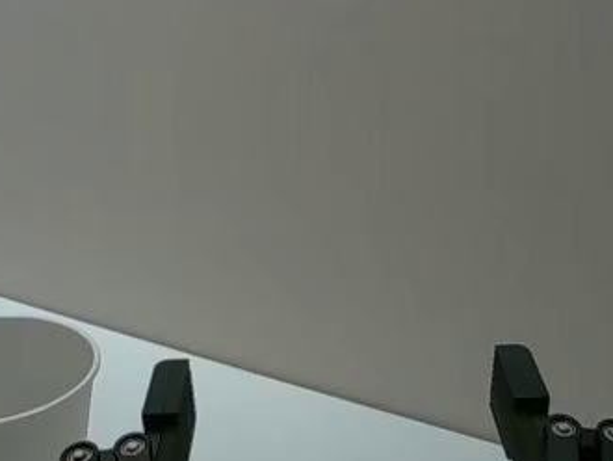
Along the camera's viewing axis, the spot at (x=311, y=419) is 48 cm out.
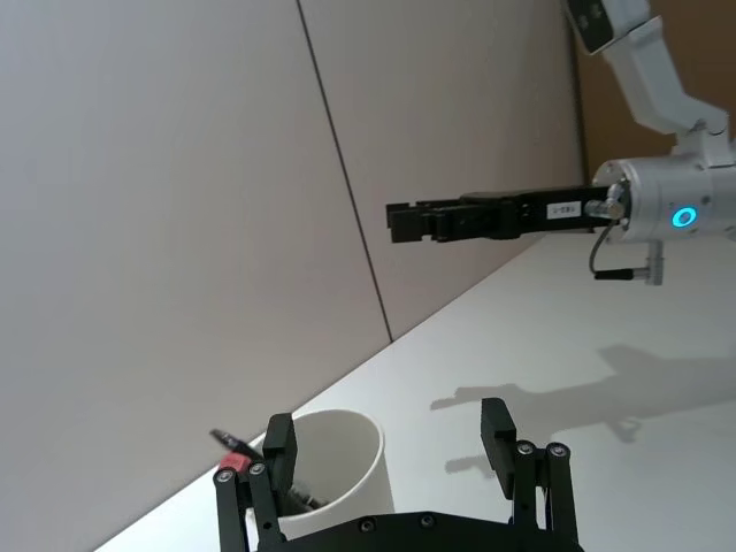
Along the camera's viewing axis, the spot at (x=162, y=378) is 43 cm out.
